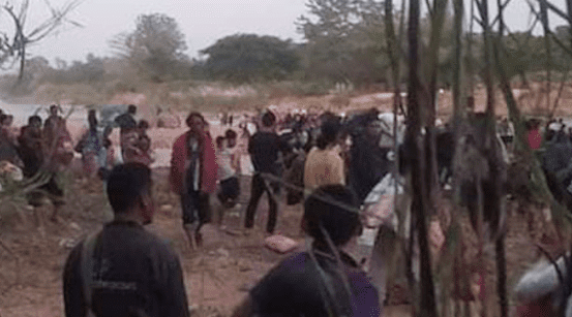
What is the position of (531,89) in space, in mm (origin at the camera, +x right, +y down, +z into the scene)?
(281, -79, 1342)

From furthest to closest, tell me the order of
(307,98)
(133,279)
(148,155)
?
1. (307,98)
2. (148,155)
3. (133,279)

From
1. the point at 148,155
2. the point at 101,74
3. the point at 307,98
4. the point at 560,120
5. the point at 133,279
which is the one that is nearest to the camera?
the point at 560,120

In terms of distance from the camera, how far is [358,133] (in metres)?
11.3

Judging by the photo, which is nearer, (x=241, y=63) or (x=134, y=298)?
(x=134, y=298)

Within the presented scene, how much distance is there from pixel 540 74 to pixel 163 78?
33.6 metres

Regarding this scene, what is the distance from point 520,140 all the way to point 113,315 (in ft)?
9.13

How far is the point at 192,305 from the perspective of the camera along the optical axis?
9.14 metres

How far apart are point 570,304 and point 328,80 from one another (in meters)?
0.73

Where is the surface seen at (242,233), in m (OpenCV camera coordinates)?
(-0.48, 0.84, 12.96)

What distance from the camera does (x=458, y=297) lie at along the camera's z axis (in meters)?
1.39

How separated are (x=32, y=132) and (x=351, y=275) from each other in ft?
15.4

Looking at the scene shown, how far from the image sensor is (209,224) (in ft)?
43.4

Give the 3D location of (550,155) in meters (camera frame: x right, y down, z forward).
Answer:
(0.34, 0.00, 1.49)

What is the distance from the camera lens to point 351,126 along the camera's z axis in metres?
11.6

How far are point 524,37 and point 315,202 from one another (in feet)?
5.57

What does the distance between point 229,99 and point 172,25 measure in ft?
49.7

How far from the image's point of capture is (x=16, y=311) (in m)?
8.92

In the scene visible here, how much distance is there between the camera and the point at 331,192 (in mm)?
3059

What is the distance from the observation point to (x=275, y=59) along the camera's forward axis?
45.2 metres

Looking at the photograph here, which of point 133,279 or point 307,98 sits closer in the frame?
point 133,279

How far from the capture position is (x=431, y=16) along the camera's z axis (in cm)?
130

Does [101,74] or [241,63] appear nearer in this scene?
[101,74]
